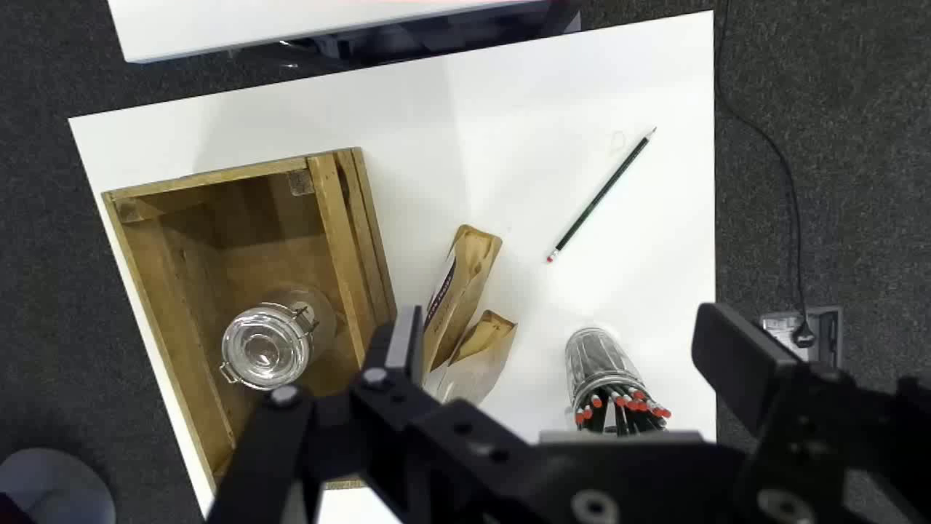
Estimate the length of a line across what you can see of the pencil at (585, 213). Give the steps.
Real span ≈ 18.9 cm
Opposite edges: (547, 261), (655, 128)
Apparent span = √((655 − 547)² + (261 − 128)²) = 171 px
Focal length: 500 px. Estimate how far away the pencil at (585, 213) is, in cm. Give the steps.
Distance = focal length × real span / apparent span = 500 × 18.9 / 171 = 55.3 cm
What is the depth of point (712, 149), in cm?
54.5
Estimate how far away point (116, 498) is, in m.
1.746
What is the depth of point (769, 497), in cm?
7.1
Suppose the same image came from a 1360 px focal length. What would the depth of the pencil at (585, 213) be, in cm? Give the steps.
Distance = focal length × real span / apparent span = 1360 × 18.9 / 171 = 150.3 cm
